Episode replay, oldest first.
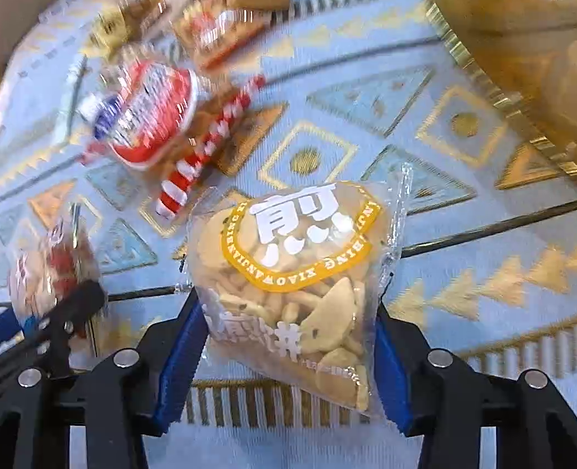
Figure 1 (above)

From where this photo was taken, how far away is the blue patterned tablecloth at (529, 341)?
Looks like 0.131 m.
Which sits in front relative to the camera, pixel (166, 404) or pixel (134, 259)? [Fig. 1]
Pixel (166, 404) is nearer the lens.
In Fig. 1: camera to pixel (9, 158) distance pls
Somewhere near 0.312 m.
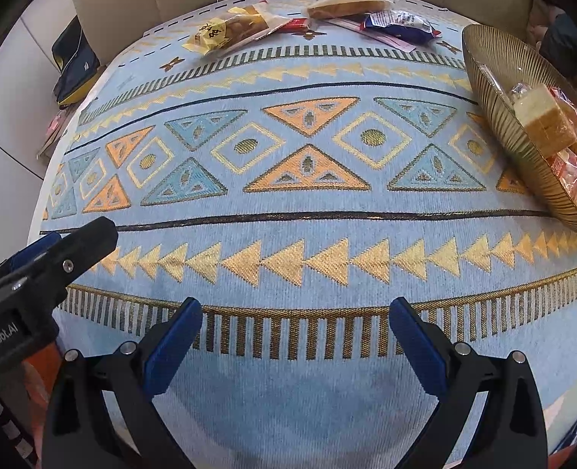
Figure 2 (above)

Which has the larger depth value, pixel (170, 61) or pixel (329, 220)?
It would be pixel (170, 61).
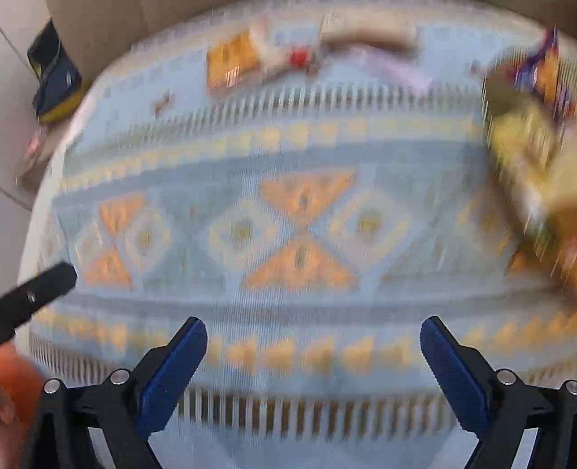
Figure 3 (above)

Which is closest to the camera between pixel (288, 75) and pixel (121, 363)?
It's pixel (121, 363).
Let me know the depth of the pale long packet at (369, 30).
Somewhere near 0.247 m.
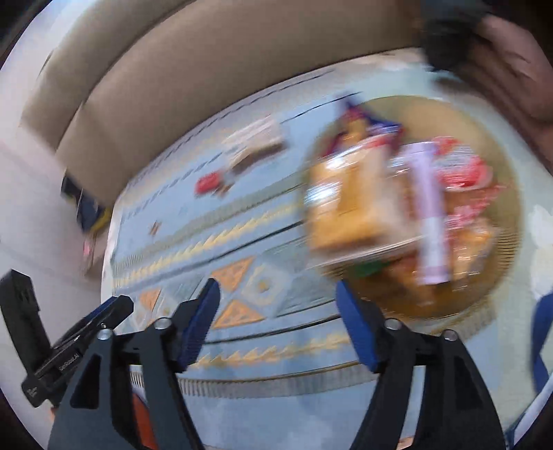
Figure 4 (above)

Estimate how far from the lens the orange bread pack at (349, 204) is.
I'd estimate 0.187 m.
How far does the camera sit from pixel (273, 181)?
I'd say 0.347 m.
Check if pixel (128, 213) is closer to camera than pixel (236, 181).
No.
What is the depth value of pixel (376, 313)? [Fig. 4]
Looks like 0.081 m.
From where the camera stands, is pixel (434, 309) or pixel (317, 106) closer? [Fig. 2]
Pixel (434, 309) is closer to the camera.
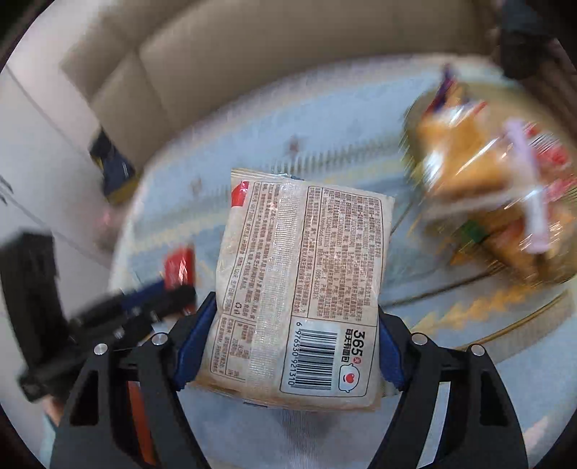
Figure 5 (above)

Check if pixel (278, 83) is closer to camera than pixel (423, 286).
No.
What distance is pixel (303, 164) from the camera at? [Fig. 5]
Close to 0.301 m.
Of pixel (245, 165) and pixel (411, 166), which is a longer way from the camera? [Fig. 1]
It's pixel (245, 165).
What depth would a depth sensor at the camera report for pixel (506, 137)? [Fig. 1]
It's about 0.157 m away.
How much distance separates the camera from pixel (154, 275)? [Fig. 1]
Looks like 0.210 m.
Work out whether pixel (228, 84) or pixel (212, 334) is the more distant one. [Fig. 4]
Pixel (228, 84) lies farther out.
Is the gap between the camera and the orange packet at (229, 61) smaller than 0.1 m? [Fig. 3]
No.
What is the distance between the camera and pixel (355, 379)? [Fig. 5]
That's 0.077 m.
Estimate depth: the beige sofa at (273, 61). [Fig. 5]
Approximately 0.384 m.
